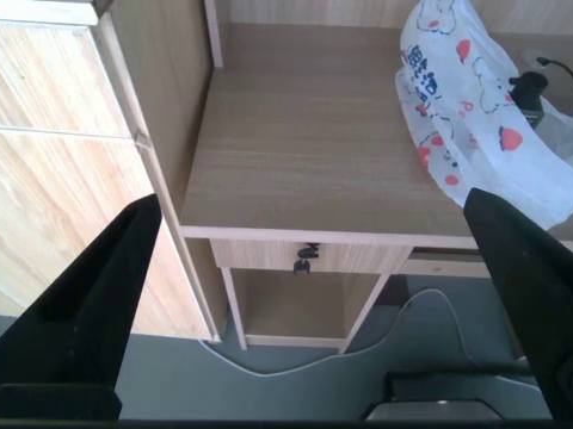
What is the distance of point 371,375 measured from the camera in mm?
1078

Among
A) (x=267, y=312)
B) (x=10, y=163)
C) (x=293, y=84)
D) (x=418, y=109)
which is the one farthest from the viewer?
(x=267, y=312)

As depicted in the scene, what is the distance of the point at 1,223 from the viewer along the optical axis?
0.61 metres

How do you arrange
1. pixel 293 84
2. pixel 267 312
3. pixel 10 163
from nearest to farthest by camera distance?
pixel 10 163 < pixel 293 84 < pixel 267 312

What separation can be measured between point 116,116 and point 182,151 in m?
0.17

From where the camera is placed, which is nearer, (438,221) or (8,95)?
(8,95)

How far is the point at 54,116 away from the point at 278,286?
780mm

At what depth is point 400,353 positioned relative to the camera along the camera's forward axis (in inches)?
44.01

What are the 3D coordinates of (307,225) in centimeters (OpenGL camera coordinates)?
(2.5, -1.5, -50.5)

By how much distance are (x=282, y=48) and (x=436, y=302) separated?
87.6 centimetres

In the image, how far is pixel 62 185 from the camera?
0.52 m

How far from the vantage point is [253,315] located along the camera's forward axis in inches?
41.10

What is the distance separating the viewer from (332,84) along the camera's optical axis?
676 millimetres

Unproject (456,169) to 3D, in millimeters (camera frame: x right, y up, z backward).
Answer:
(212, 56, -507)

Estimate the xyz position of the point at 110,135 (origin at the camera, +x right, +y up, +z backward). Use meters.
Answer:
(-0.194, 0.087, -0.431)

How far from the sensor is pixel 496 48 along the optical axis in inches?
23.89

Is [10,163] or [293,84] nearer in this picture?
[10,163]

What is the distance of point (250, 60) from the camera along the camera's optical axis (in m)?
0.70

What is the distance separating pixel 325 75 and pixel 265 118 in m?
0.15

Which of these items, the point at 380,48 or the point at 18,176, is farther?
the point at 380,48

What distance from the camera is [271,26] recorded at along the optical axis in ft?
2.52

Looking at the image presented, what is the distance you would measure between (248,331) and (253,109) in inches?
24.05

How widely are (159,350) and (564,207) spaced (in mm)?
997
